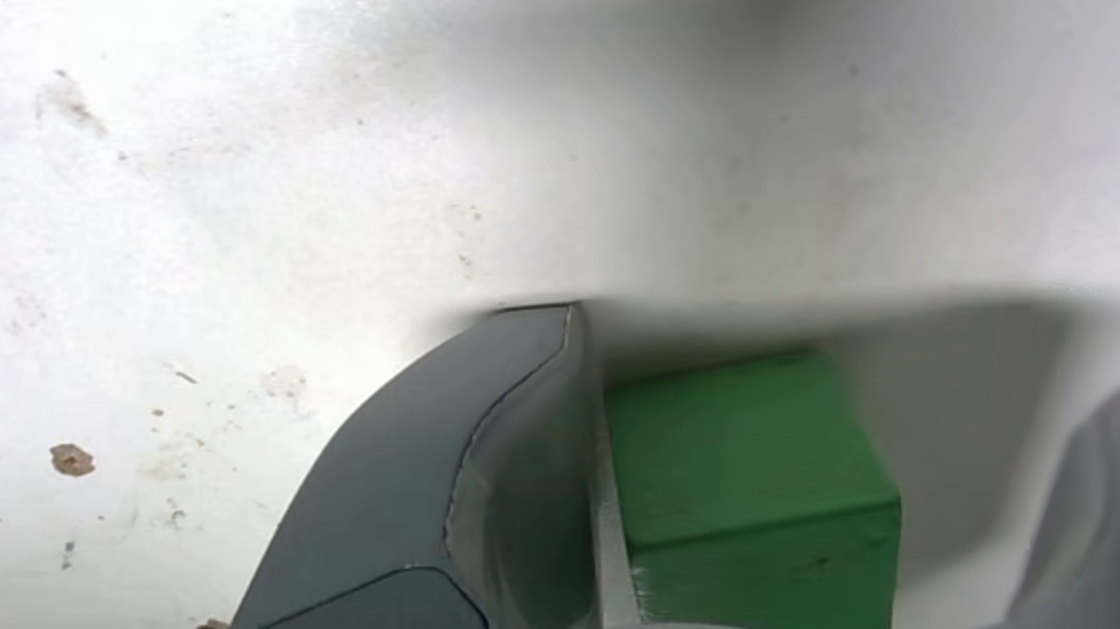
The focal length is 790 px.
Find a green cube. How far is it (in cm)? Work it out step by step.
Location: (749, 489)
Opposite edges: (624, 528), (895, 488)
Apparent size = sqrt((895 - 624)**2 + (528 - 488)**2) = 274 px
Physical size ~ 4.0 cm
Depth = focal length * physical size / apparent size = 790 * 4.0 / 274 = 11.5 cm
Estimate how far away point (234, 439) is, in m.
0.15
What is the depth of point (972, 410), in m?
0.15
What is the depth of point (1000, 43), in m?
0.11
